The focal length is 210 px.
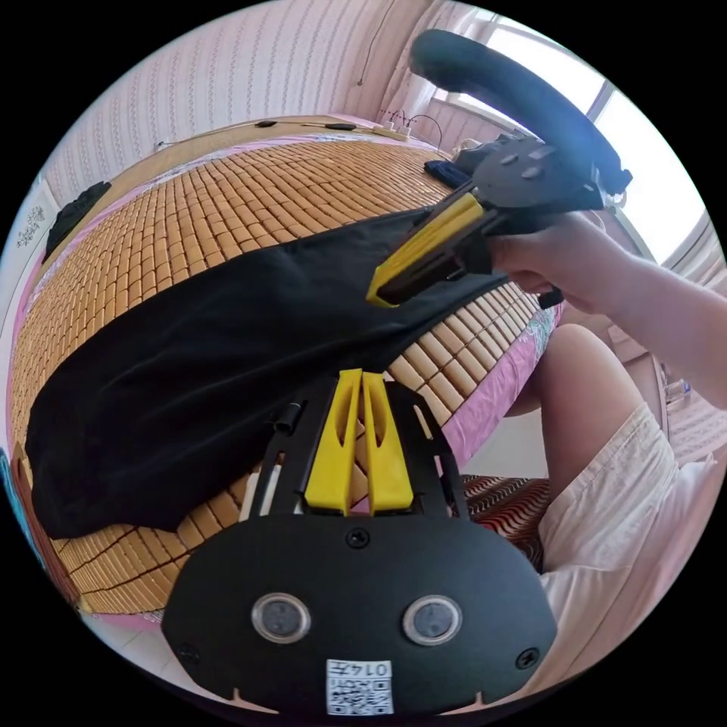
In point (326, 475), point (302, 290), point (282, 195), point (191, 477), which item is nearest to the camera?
point (326, 475)

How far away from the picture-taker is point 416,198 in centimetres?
35.4

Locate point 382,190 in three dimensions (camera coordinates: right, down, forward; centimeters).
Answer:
(3.1, -36.4, 33.8)

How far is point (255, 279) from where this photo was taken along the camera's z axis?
190 millimetres

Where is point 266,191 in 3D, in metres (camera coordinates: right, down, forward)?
(-0.179, -0.320, 0.274)

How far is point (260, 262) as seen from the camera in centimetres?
19.8

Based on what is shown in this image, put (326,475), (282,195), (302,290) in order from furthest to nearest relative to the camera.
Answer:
(282,195) → (302,290) → (326,475)

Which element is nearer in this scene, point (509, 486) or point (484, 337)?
point (484, 337)

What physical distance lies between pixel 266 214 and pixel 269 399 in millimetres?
282

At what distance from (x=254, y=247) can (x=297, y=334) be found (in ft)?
0.49

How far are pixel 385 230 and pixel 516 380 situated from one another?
280mm

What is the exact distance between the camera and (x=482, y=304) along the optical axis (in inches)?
10.20

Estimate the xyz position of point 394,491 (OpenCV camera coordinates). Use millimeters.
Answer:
(9, 39, 63)

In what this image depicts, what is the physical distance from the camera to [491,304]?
264 mm

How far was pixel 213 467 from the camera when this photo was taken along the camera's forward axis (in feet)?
0.41

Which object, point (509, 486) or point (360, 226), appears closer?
point (360, 226)

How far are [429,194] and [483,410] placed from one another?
48.6 cm

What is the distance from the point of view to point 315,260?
0.728 ft

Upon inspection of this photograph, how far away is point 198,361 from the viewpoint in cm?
14.4

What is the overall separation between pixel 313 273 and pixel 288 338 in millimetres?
83

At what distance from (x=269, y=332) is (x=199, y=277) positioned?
0.11 metres

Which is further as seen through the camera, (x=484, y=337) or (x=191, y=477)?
(x=484, y=337)

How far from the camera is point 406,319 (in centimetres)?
21.3
